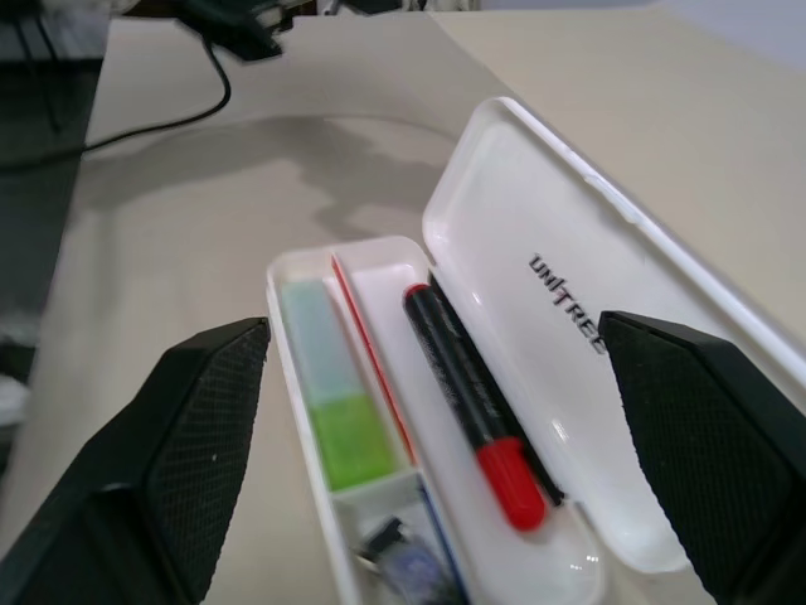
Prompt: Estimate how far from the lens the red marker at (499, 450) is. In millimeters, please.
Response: Around 198 mm.

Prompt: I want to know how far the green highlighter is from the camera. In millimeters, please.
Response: Close to 212 mm.

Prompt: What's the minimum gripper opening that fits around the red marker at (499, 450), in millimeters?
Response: My estimate is 17 mm.

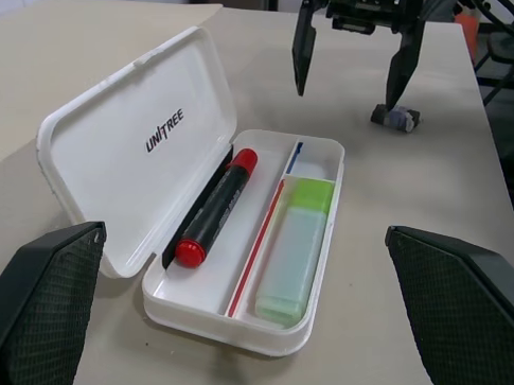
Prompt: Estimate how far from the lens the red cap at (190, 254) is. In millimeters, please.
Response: Around 223 mm.

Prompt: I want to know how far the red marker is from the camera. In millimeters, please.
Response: Close to 229 mm.

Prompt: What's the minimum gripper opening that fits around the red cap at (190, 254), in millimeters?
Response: My estimate is 16 mm.

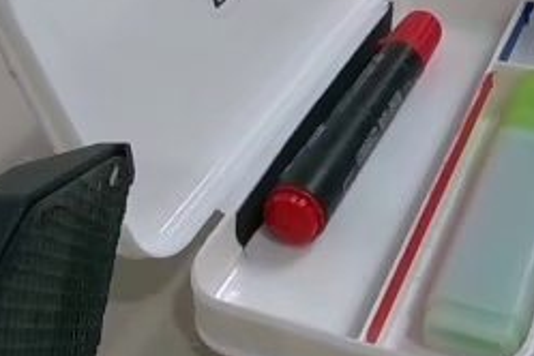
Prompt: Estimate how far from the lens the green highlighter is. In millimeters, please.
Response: Around 203 mm.

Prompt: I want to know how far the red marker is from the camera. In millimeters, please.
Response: Close to 229 mm.

